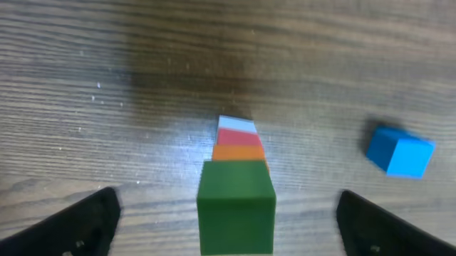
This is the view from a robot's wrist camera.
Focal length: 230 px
does the gripper need to shift left to line up with the blue cube at <400, 151>
Answer: No.
sideways move needed to align with the green cube at <241, 201>? Roughly is fine.
Answer: Right: 5 mm.
